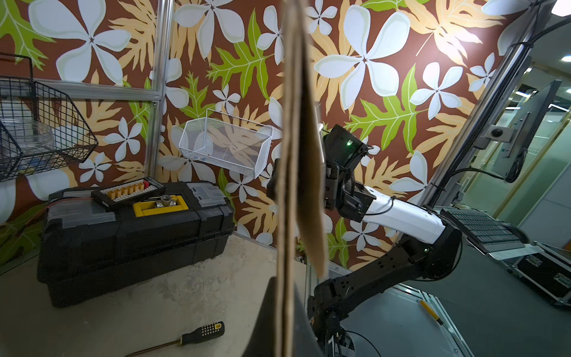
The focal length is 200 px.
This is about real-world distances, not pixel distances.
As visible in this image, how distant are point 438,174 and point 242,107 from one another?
2.272ft

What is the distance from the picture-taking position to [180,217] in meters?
0.52

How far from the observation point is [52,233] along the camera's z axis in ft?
1.23

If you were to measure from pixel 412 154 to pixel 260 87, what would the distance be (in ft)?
1.80

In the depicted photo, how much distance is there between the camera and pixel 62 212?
1.349 feet

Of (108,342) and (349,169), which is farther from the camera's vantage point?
(108,342)

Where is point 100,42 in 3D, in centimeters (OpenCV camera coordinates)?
(-47.7, -32.3, 51.8)

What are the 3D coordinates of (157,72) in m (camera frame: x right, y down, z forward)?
(-0.453, -0.346, 0.714)

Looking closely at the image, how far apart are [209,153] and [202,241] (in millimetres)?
331

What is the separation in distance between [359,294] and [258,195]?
475 mm

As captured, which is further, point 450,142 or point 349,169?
point 450,142

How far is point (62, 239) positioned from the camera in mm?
375

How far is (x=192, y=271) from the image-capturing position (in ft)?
1.98

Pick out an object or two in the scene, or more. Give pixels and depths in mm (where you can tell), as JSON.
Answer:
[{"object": "black toolbox", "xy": [124, 228], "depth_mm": 438}, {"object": "bag", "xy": [289, 155]}, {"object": "screwdriver", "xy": [185, 336], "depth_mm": 440}]

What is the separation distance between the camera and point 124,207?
1.578 ft

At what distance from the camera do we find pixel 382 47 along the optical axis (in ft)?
1.91

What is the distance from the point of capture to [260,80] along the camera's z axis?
674 millimetres

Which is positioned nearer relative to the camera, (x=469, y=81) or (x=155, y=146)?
(x=469, y=81)
